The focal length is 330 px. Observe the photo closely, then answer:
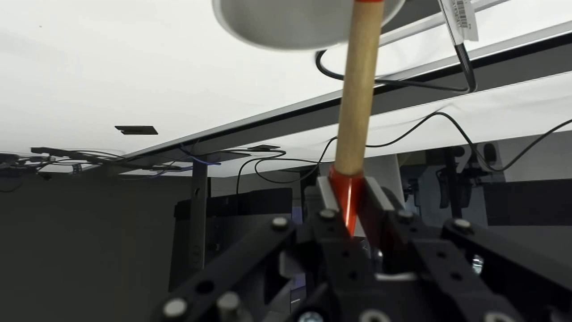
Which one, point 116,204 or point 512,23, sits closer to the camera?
point 512,23

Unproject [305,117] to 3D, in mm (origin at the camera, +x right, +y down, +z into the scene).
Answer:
(48, -103, 783)

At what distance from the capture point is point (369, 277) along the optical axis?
8.8cm

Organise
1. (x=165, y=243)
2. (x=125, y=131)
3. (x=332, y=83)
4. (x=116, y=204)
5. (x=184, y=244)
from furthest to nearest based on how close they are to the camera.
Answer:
(x=165, y=243)
(x=116, y=204)
(x=184, y=244)
(x=125, y=131)
(x=332, y=83)

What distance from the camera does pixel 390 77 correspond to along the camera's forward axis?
0.485 meters

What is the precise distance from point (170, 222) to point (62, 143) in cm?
98.0

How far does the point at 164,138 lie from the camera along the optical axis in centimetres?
83.0

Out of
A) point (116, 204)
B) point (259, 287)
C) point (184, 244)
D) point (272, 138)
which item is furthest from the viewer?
point (116, 204)

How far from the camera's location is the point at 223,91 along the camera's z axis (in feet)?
1.706

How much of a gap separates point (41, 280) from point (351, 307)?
165.0 cm

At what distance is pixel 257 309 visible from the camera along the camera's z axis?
4.04 inches

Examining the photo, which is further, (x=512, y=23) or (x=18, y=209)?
(x=18, y=209)

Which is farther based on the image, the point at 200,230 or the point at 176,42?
the point at 200,230

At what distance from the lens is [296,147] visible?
1.022 metres

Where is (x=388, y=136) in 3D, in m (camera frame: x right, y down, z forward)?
(0.288, -0.068, 0.921)

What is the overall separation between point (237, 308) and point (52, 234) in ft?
5.263

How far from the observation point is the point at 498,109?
684mm

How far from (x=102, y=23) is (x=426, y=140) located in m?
0.924

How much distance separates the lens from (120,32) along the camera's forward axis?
0.336 m

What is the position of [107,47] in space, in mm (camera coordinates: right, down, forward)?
(-197, -126, 364)

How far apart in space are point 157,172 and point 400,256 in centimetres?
155.3

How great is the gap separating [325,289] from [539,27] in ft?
1.382

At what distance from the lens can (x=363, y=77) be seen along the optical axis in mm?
149
